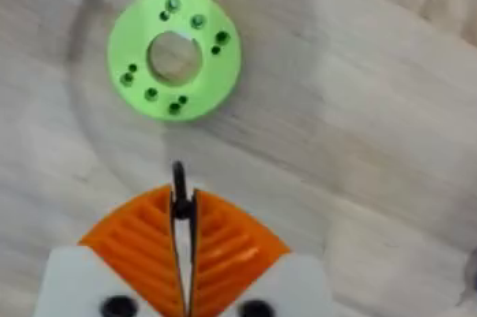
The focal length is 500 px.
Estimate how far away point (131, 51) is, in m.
0.329
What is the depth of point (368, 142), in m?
0.376
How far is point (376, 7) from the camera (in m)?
0.336
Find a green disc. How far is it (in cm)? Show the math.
Pixel: (176, 10)
Opposite edges: (108, 54), (241, 54)
Size in pixels = 241 - 108 = 133 px
True size ≈ 8.7 cm
Depth = focal length × true size / size in pixels = 500 × 8.7 / 133 = 32.7 cm
